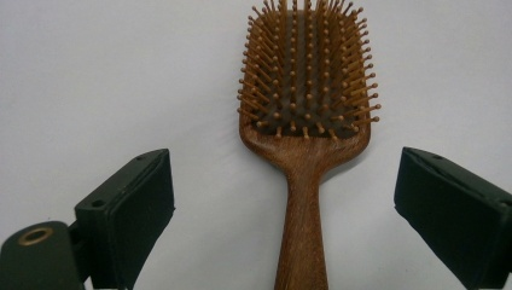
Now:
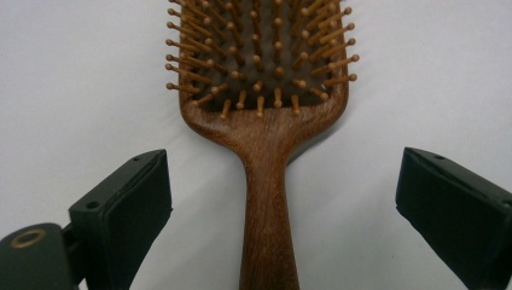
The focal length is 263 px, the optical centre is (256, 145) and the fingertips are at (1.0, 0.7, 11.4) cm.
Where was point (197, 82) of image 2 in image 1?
[257, 112]
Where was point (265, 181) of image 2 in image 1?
[304, 191]
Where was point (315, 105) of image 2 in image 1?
[346, 138]
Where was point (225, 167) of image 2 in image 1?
[267, 181]
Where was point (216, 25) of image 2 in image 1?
[279, 73]
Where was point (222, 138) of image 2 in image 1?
[271, 155]
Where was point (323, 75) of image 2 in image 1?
[352, 117]
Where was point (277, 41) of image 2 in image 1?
[325, 87]
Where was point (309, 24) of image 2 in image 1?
[345, 80]
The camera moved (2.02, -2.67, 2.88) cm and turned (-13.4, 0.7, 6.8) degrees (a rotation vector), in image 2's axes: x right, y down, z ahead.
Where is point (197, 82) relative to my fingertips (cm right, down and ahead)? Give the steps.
In image 1: (257, 112)
Lens distortion: small
Corrected for the turn = (257, 112) rotated by (13.4, -0.7, -6.8) degrees = (246, 47)
Parallax in x = 246 - 197 = 49 px
Pixels from centre = 246 - 256 = -10 px
Depth = (focal length * move right - pixels from centre * move ahead) / parallax = (263 * 2.02 - (-10) * 2.88) / 49 = (531.26 - (-28.8)) / 49 = 560.06 / 49 = 11.4 cm
Right of the camera = (x - centre x) * depth / focal length = (197 - 256) * 11.4 / 263 = -2.6 cm
Down from the camera = (y - centre y) * depth / focal length = (82 - 145) * 11.4 / 263 = -2.7 cm
From the fingertips = (right, down, depth) - fingertips = (-2.6, -2.7, 11.4) - (1.0, 0.7, 11.4) = (-3.6, -3.4, 0.0) cm
Between the fingers? no
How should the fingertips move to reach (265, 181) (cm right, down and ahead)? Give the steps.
In image 1: (304, 191)
Lens distortion: small
Corrected for the turn = (304, 191) rotated by (13.4, -0.7, -6.8) degrees = (302, 123)
Parallax in y = 123 - 181 = -58 px
Pixels from centre = 123 - 145 = -22 px
Depth = (focal length * move down - pixels from centre * move ahead) / parallax = (263 * (-2.67) - (-22) * 2.88) / (-58) = (-702.21 - (-63.36)) / (-58) = -638.85 / (-58) = 11.0 cm
Right of the camera = (x - centre x) * depth / focal length = (265 - 256) * 11.0 / 263 = 0.4 cm
Down from the camera = (y - centre y) * depth / focal length = (181 - 145) * 11.0 / 263 = 1.5 cm
From the fingertips = (right, down, depth) - fingertips = (0.4, 1.5, 11.0) - (1.0, 0.7, 11.4) = (-0.6, 0.8, -0.4) cm
Between the fingers? yes
